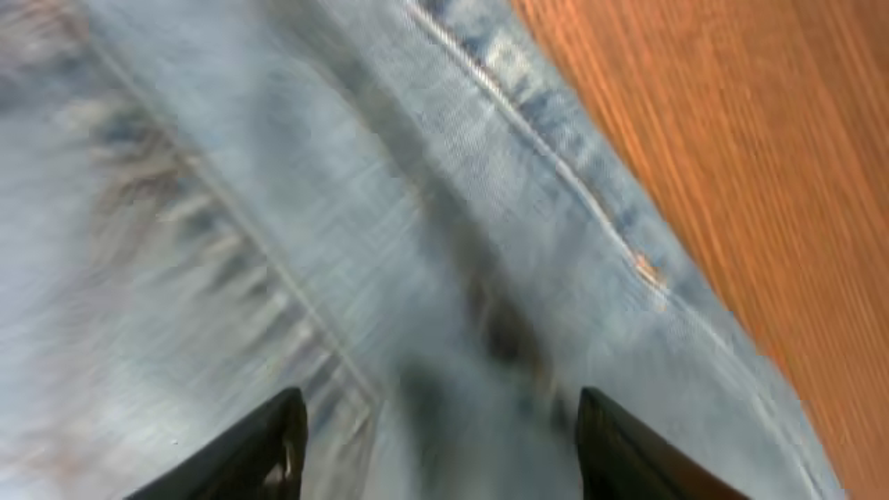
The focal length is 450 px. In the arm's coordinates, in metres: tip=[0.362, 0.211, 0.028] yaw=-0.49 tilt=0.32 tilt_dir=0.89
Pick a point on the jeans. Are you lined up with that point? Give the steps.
Jeans: pixel (322, 193)
Where the gripper would land: (434, 345)
Gap right in the picture ≈ -0.031 m
Gap up in the picture ≈ 0.045 m
Picture right, in the arm's axes = (cos(yaw), sin(yaw)) = (cos(-0.49), sin(-0.49)) = (0.882, -0.471)
Picture up, in the arm's axes = (-sin(yaw), cos(yaw)) = (0.471, 0.882)
Move = gap right × picture right + gap up × picture up = -0.031 × (0.882, -0.471) + 0.045 × (0.471, 0.882) = (-0.006, 0.054) m
Target = tip + move = (0.362, 0.211) + (-0.006, 0.054) = (0.356, 0.265) m
Distance to move = √((-0.006)² + 0.054²) = 0.054 m
Lined up (within 0.02 m)? 0.054 ≥ 0.02, so no
